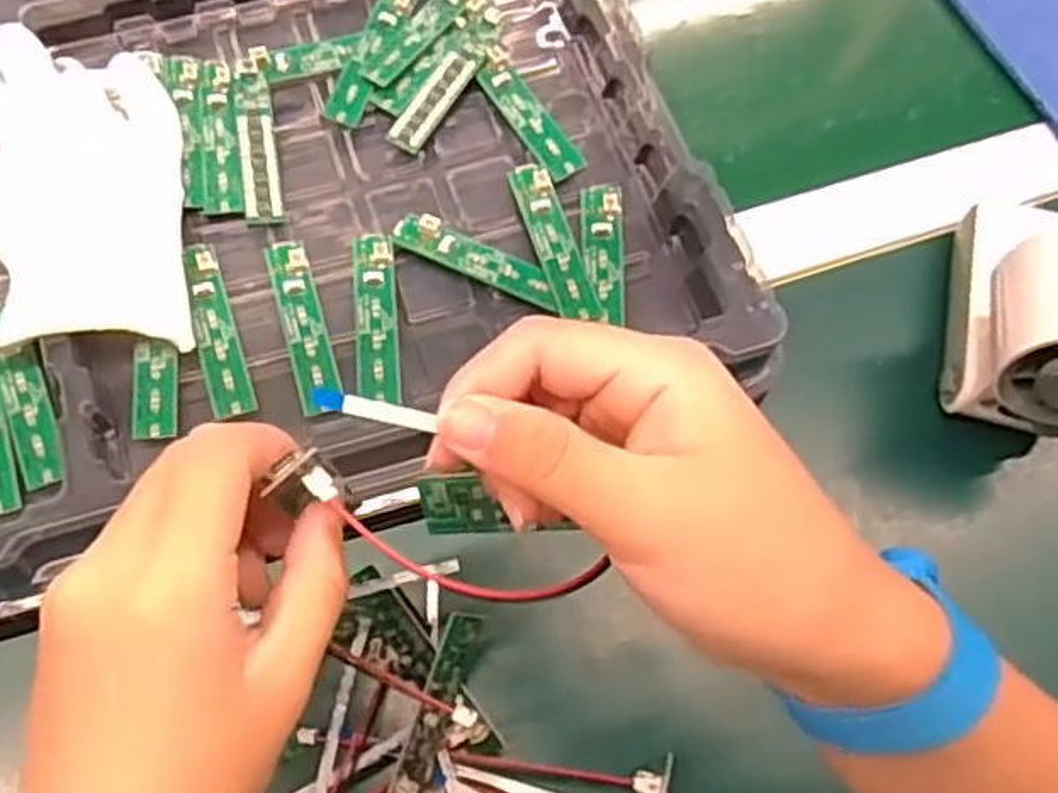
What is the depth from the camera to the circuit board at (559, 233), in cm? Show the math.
Edges: (524, 164), (585, 320)
Real span across the line of sight ~ 7.4 cm
Span in pixels = sqrt((585 - 524)**2 + (320 - 164)**2) = 168 px
Focal length ~ 950 px
Depth = focal length * real span / span in pixels = 950 * 7.4 / 168 = 41.8 cm
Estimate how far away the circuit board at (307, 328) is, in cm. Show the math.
Edges: (279, 242), (319, 413)
Real span across the line of sight ~ 7.5 cm
Span in pixels = sqrt((319 - 279)**2 + (413 - 242)**2) = 176 px
Depth = focal length * real span / span in pixels = 950 * 7.5 / 176 = 40.5 cm
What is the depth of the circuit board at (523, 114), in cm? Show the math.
Edges: (484, 56), (574, 175)
Real span across the line of sight ~ 7.0 cm
Span in pixels = sqrt((574 - 484)**2 + (175 - 56)**2) = 149 px
Depth = focal length * real span / span in pixels = 950 * 7.0 / 149 = 44.6 cm
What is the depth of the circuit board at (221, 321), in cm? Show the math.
Edges: (192, 245), (237, 417)
Real span across the line of sight ~ 7.5 cm
Span in pixels = sqrt((237 - 192)**2 + (417 - 245)**2) = 178 px
Depth = focal length * real span / span in pixels = 950 * 7.5 / 178 = 40.0 cm
